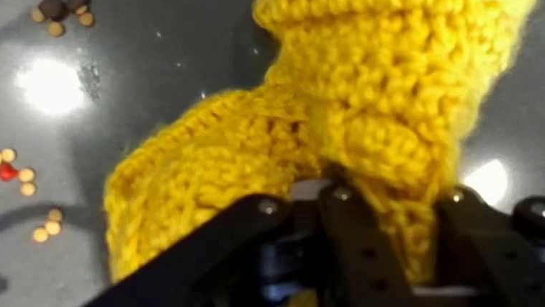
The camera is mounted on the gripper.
1. i need the depth for the surface at (75,122)
[cm] Answer in a sentence.
That's 21.8 cm.
2. camera to the surface at (73,254) distance pls
[cm] Tell me briefly.
About 21.8 cm from the camera.
3. The surface at (18,158) is further than the surface at (386,249) by how much? [cm] Tell me briefly.
Around 11.7 cm deeper.
4. How much distance lies between the surface at (186,35) and the surface at (75,122), point to point? [cm] Tell me briefly.
Around 5.8 cm.
5. Find the distance between the surface at (168,27) and the camera. [cm] Tell me briefly.
Close to 22.0 cm.
